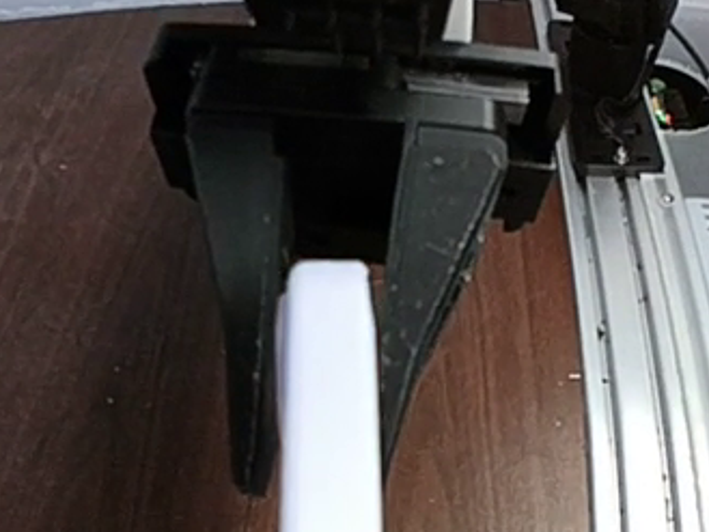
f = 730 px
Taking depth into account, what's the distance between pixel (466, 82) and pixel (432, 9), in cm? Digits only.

3.6

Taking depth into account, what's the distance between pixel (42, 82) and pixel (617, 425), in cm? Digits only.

57.5

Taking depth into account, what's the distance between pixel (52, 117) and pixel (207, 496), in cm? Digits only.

38.8

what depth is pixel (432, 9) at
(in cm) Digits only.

12.6

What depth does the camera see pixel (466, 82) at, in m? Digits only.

0.160

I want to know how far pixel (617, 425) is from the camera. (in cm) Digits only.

38.0

